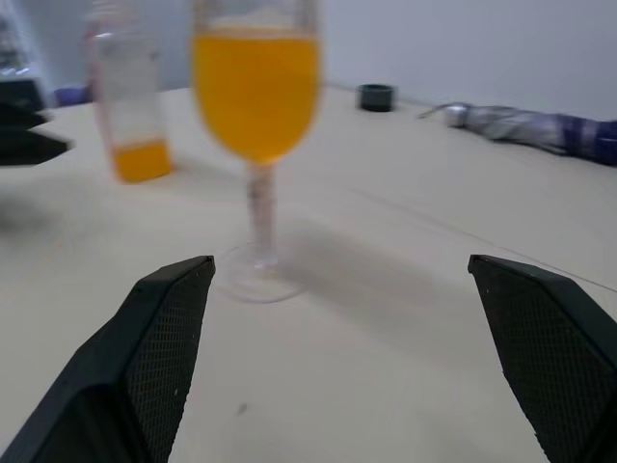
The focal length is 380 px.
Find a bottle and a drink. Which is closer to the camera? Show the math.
Bottle: pixel (120, 55), depth ≈ 34.6 cm
Drink: pixel (142, 161), depth ≈ 40.4 cm
Compare the depths: 34.6 < 40.4
Answer: bottle
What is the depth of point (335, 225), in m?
0.326
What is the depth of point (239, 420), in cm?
17.2
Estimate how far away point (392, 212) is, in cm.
34.6
